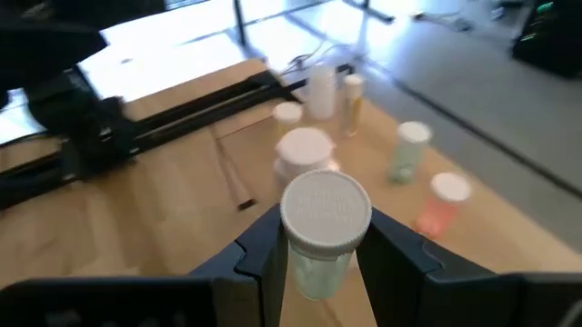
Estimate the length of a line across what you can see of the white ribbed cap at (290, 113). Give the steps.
Physical size ≈ 2.8 cm
Endpoints: (273, 113), (302, 113)
Size in the image = 302 − 273 = 29 px
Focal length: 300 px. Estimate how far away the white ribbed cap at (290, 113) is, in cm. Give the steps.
Depth = focal length × physical size ÷ size in the image = 300 × 2.8 ÷ 29 = 29.0 cm
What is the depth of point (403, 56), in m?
2.413
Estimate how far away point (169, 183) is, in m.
0.505
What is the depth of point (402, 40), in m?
2.601
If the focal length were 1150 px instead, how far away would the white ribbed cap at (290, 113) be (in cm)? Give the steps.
Depth = focal length × physical size ÷ size in the image = 1150 × 2.8 ÷ 29 = 111.0 cm
